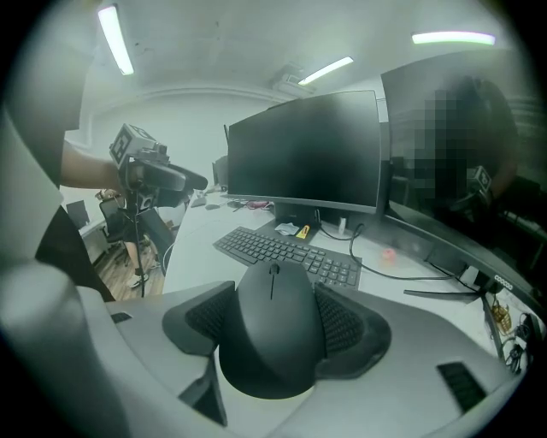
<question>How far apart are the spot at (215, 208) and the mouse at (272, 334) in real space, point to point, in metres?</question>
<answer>Roughly 0.960 metres.</answer>
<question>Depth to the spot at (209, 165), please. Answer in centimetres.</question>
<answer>Roughly 243.4 centimetres.</answer>
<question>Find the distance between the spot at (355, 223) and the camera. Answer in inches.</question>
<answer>Roughly 15.7 inches.</answer>
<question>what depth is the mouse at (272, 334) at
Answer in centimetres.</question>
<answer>Roughly 5.7 centimetres.</answer>
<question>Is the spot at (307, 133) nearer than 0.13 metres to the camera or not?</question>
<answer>Nope.</answer>
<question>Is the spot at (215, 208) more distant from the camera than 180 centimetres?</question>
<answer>Nope.</answer>
